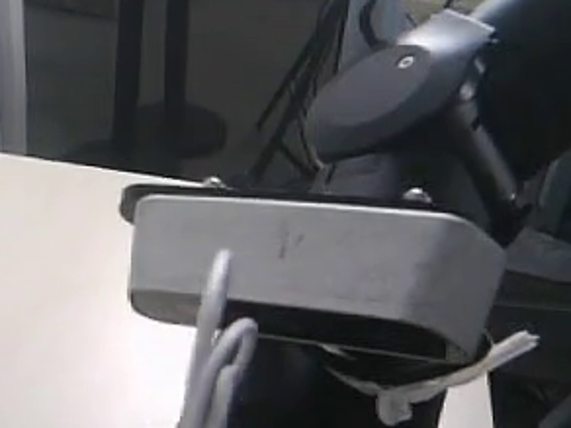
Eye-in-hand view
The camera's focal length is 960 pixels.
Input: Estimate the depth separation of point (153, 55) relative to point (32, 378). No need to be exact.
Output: My estimate is 2.3 meters.
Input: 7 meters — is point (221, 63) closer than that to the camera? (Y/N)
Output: Y.
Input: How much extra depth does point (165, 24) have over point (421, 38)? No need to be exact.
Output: Point (165, 24) is 2.5 meters farther back.
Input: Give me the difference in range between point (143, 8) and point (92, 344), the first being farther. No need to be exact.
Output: Looks like 1.9 meters.
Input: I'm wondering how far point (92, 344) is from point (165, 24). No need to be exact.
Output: About 2.3 meters, straight-line.
